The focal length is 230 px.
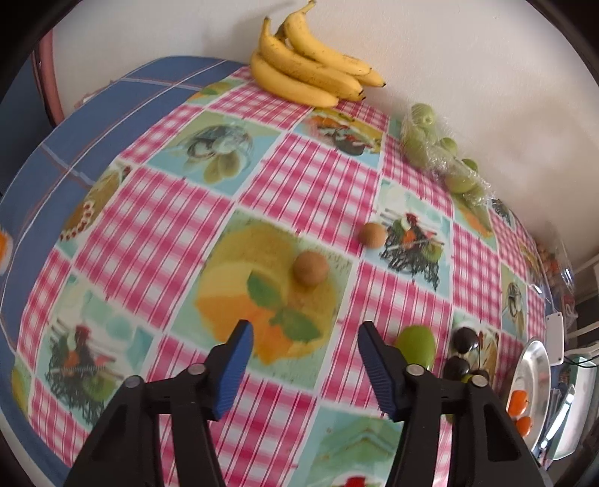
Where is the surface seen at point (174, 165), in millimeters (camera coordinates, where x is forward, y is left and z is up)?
(195, 133, 102)

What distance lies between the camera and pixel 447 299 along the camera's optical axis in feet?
0.71

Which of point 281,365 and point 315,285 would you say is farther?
point 315,285

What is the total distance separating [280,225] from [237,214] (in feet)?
0.13

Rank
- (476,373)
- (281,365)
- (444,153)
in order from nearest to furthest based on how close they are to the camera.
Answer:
(281,365) → (476,373) → (444,153)

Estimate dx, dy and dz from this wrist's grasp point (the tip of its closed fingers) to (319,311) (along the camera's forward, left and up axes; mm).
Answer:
(48, -12, -3)

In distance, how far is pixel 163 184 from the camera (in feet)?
0.60

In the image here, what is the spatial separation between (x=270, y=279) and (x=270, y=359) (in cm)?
6.1

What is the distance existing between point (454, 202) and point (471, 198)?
0.122 feet

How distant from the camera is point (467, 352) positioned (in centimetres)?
18.1

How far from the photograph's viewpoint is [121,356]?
12.3 cm

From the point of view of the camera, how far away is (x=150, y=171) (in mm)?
185

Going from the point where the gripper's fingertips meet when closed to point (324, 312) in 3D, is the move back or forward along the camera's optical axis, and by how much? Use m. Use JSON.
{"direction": "forward", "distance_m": 0.049}

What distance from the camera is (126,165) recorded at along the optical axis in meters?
0.18

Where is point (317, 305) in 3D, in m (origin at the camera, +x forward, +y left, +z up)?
(0.180, -0.011, -0.033)

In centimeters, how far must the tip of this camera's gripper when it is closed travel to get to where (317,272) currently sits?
4.9

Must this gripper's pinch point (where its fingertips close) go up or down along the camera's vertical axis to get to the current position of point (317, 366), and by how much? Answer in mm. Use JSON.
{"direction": "down", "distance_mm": 43}

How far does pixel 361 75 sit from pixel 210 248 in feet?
1.13

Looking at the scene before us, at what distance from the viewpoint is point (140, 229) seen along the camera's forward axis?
164mm

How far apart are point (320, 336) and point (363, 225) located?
117 millimetres

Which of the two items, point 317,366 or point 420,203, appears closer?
point 317,366

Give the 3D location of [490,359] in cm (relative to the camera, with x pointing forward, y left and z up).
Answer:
(20.5, -24.1, -12.3)

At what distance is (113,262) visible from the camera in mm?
146

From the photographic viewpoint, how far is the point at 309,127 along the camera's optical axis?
262 millimetres

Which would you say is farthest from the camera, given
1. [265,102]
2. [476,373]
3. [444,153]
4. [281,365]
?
[265,102]

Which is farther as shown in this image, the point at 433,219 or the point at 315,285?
the point at 433,219

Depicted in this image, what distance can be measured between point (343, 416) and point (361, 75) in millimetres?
435
